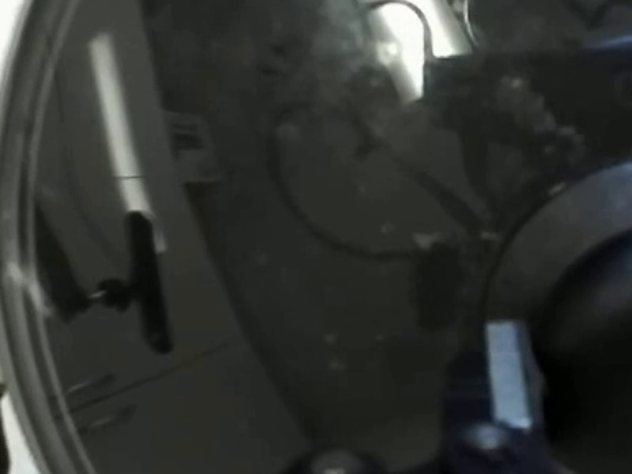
Depth reading at pixel 366,204, in cm?
=> approx. 18.5 centimeters
pixel 10,342 vs pixel 574,107, which is further away
=> pixel 10,342
Depth of pixel 205,277 from the viewer, in cm?
=> approx. 19.8 centimeters
How far is pixel 10,342 to pixel 348,59, in cm?
=> approx. 9.1 centimeters
Can you tell how far pixel 94,71 is from the camera, in cm?
=> approx. 19.3 centimeters
Let me know the depth of pixel 348,59. Give it in cm.
=> approx. 17.9 centimeters
